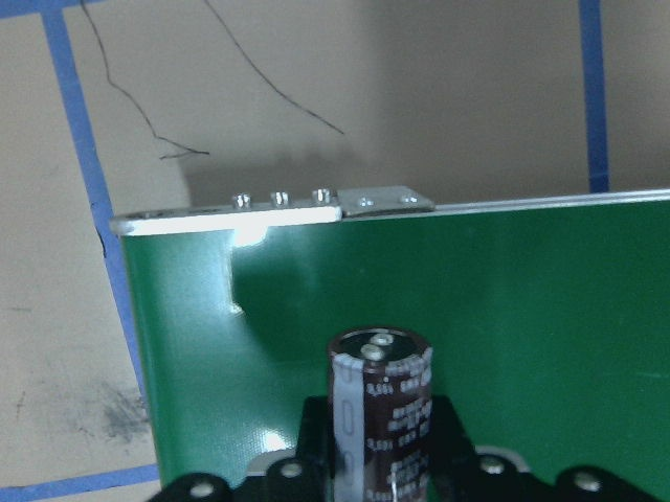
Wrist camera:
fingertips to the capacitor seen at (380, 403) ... 0.04 meters
